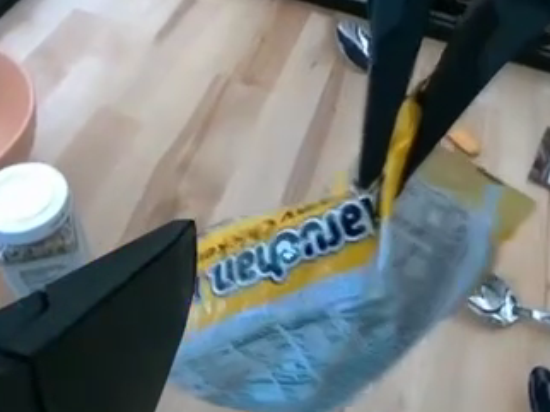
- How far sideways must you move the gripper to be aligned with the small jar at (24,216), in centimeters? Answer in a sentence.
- In the left-right direction, the small jar at (24,216) is displaced from the claw by 17.0 cm left.
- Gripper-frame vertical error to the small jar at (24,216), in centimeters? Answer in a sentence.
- For the arm to point straight at the small jar at (24,216), its up/down shift in the tool frame is 7.5 cm down.
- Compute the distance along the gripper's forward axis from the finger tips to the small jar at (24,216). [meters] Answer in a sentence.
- Only counting the approach direction, the small jar at (24,216) is forward of the fingertip plane by 0.155 m.
